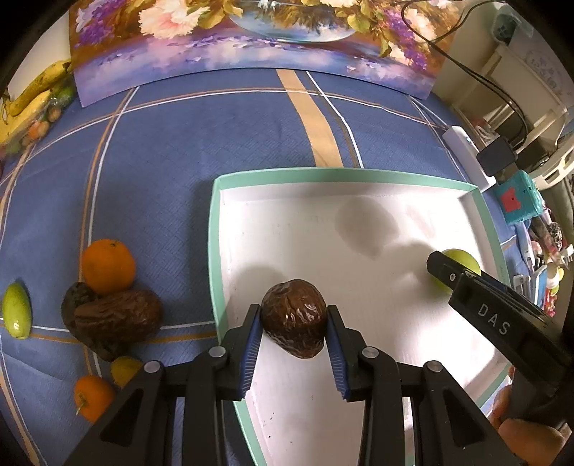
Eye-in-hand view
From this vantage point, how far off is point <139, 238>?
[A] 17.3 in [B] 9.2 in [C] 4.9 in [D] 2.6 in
C
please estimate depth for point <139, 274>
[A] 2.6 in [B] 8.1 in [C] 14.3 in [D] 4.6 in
D
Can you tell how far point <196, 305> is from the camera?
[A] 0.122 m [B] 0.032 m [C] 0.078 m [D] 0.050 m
A
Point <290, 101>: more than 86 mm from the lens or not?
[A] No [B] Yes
B
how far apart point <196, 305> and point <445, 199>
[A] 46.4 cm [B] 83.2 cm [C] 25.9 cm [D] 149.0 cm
C
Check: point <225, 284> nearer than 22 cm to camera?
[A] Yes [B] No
A
